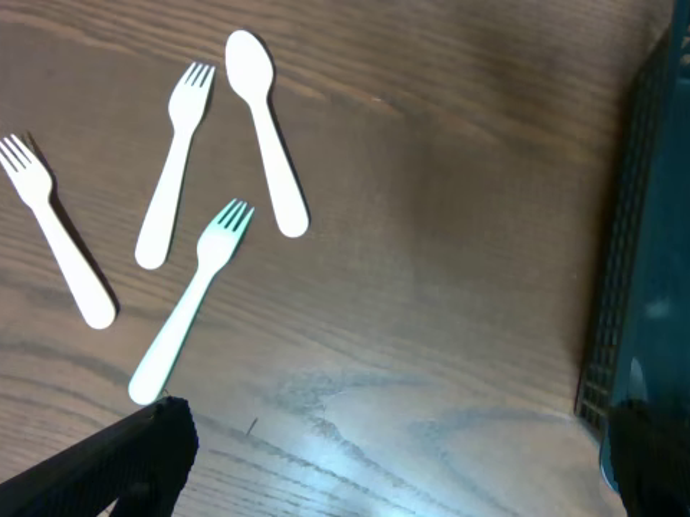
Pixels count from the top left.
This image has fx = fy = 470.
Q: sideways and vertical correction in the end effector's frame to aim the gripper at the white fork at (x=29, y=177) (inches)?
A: left 10.8 in and down 1.0 in
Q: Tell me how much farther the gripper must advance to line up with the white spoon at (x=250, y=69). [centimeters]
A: 30.6 cm
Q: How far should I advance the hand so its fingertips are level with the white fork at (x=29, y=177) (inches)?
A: 10.5 in
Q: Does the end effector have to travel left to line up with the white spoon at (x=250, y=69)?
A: yes
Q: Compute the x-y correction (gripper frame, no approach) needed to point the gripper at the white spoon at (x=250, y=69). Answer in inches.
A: left 4.3 in and up 1.8 in
